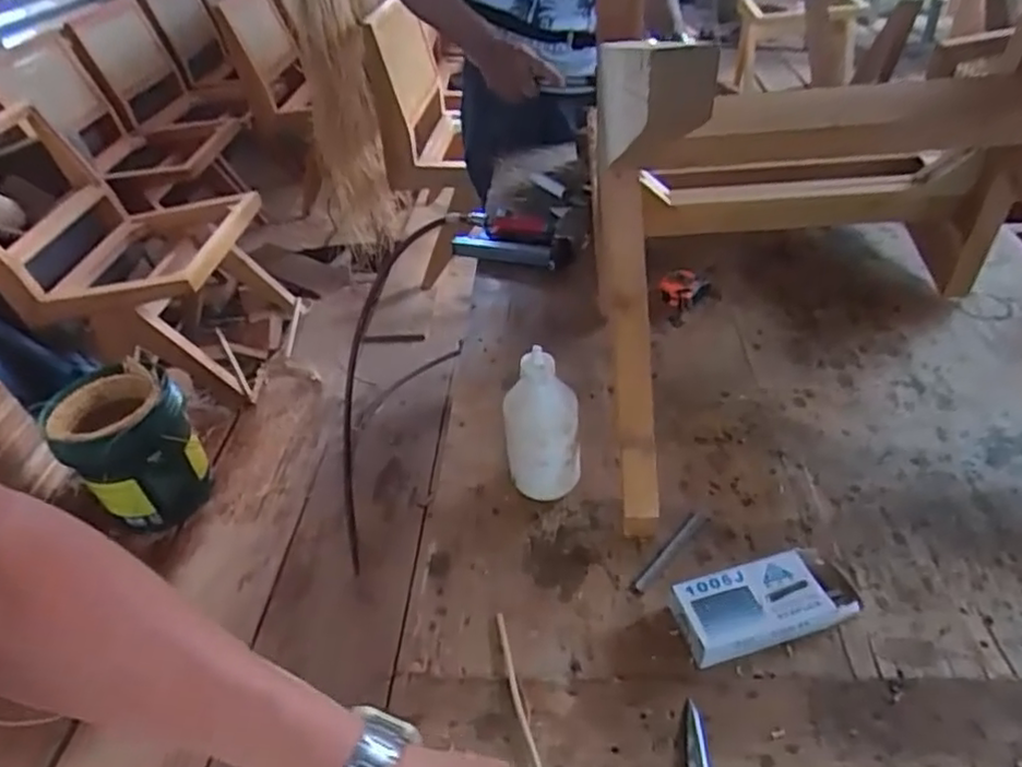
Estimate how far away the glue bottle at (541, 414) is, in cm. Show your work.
Endpoints: (537, 344), (544, 501)
Actual span ≈ 15.6 cm
Span in the image = √((544 - 537)² + (501 - 344)²) = 157 px
Focal length ≈ 690 px
Depth = focal length × actual span / span in the image = 690 × 15.6 / 157 = 68.6 cm
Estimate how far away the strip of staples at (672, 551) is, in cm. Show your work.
Endpoints: (703, 512), (634, 592)
Actual span ≈ 10.1 cm
Span in the image = √((703 - 634)² + (592 - 512)²) = 106 px
Depth = focal length × actual span / span in the image = 690 × 10.1 / 106 = 65.7 cm
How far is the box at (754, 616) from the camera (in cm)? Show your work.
Endpoints: (680, 630), (847, 576)
Actual span ≈ 15.0 cm
Span in the image = √((847 - 680)² + (630 - 576)²) = 176 px
Depth = focal length × actual span / span in the image = 690 × 15.0 / 176 = 58.8 cm
